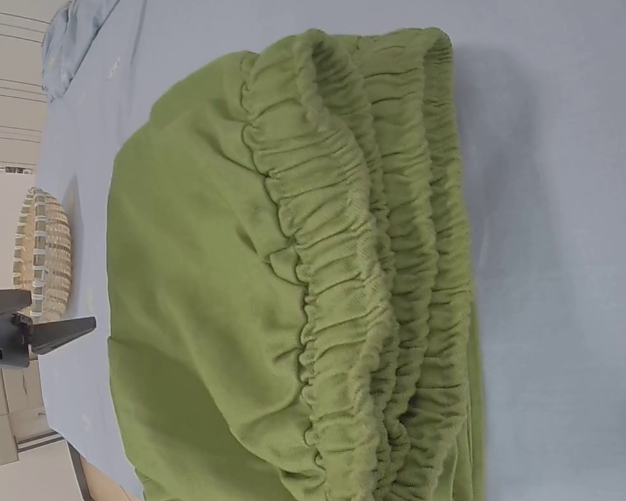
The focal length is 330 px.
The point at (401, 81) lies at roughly 10.5 cm from the camera.
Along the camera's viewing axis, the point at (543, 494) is 8.0 cm out.
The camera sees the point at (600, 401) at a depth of 7.7 cm.
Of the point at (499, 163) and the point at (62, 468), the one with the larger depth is the point at (62, 468).
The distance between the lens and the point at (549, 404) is 8.8 cm.
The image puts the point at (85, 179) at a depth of 49.4 cm.
